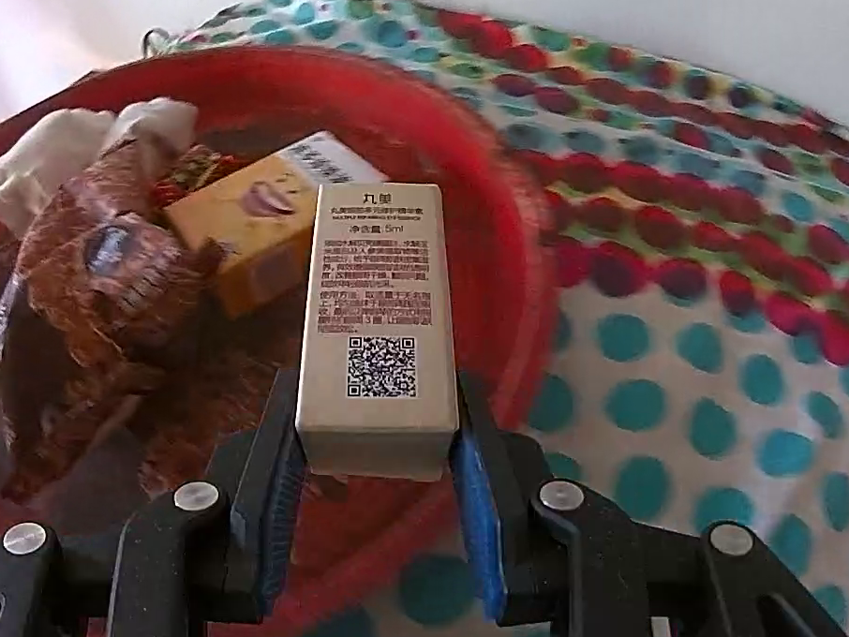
Would someone who claims the yellow box at (260, 210) lies right of the image centre be mistaken?
Yes
Would cropping away the left half of the photo leave the part of the yellow box at (260, 210) in it?
No
